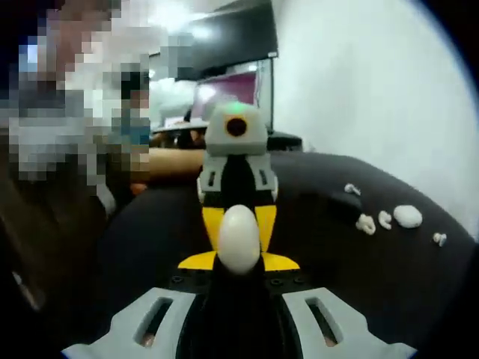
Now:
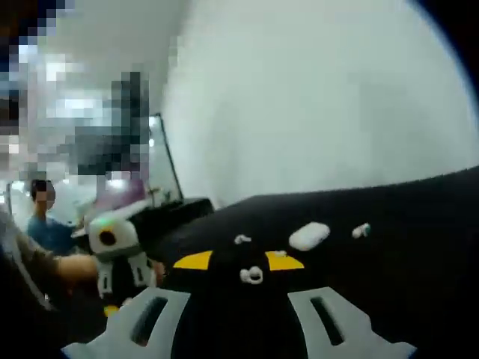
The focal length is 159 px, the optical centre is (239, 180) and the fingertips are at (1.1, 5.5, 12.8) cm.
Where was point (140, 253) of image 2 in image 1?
[263, 154]
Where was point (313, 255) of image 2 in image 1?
[404, 236]
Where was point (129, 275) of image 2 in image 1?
[247, 177]
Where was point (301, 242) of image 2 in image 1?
[404, 217]
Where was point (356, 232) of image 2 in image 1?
[437, 236]
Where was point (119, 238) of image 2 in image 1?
[250, 130]
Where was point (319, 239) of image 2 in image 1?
[415, 223]
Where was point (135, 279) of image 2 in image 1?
[256, 181]
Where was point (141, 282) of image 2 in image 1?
[264, 186]
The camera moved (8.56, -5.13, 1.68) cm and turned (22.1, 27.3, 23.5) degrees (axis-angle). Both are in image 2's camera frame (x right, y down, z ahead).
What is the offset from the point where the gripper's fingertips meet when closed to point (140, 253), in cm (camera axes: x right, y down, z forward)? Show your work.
Same point in image 1: (263, 154)
Lens distortion: too large to triangulate
Depth by eye ≈ 18.4 cm
Right of the camera ≈ -14.7 cm
Down from the camera ≈ 10.8 cm
Offset = (right, down, depth) - fingertips = (-14.7, 10.8, 18.4) - (1.1, 5.5, 12.8) = (-15.8, 5.3, 5.6) cm
Between the fingers? no
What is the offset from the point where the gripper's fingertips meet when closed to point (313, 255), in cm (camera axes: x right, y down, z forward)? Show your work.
Same point in image 1: (404, 236)
Lens distortion: too large to triangulate
Depth by eye ≈ 17.1 cm
Right of the camera ≈ 9.4 cm
Down from the camera ≈ 9.6 cm
Offset = (right, down, depth) - fingertips = (9.4, 9.6, 17.1) - (1.1, 5.5, 12.8) = (8.3, 4.1, 4.3) cm
Between the fingers? no
